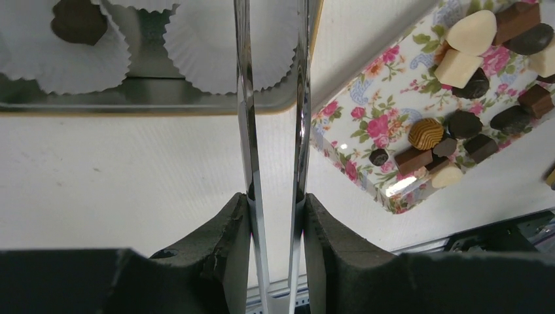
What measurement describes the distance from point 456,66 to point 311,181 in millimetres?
168

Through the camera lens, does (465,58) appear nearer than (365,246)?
No

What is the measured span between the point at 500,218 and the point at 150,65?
1.846 feet

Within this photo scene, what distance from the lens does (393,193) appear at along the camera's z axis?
1.152ft

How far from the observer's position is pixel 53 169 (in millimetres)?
230

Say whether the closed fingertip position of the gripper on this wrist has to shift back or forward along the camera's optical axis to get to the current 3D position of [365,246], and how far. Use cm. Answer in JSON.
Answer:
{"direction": "back", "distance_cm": 7.3}

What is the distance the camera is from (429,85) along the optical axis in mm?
255

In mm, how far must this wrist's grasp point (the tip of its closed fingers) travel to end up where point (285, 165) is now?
135

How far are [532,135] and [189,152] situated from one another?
400 millimetres

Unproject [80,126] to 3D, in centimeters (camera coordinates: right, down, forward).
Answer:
(-15.1, -2.5, 21.2)

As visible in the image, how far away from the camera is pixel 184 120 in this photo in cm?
22.8

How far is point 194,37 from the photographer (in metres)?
0.17

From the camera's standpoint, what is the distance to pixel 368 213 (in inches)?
14.59

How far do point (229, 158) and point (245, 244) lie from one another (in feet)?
0.54

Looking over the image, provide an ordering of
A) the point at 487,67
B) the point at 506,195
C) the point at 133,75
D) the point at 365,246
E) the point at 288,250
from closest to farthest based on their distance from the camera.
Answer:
1. the point at 365,246
2. the point at 133,75
3. the point at 487,67
4. the point at 288,250
5. the point at 506,195

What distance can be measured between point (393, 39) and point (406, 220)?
275 millimetres

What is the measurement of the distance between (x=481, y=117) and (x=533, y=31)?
3.76 inches

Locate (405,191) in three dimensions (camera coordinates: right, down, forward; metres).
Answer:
(0.156, 0.040, 0.354)

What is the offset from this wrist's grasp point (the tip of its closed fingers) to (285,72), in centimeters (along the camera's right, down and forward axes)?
(0.4, -7.7, 4.3)

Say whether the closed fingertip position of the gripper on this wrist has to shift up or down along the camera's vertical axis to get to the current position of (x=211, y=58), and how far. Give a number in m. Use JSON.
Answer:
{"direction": "up", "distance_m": 0.081}

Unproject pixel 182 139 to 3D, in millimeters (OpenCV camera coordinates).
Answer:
(-82, -17, 238)

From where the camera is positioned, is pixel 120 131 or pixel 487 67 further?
pixel 487 67

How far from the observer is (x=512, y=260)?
0.106ft

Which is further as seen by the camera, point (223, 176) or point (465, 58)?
point (223, 176)

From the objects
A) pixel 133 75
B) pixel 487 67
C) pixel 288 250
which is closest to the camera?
pixel 133 75

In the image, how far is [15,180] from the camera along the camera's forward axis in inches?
9.01

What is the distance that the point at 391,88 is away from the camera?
24.8 cm
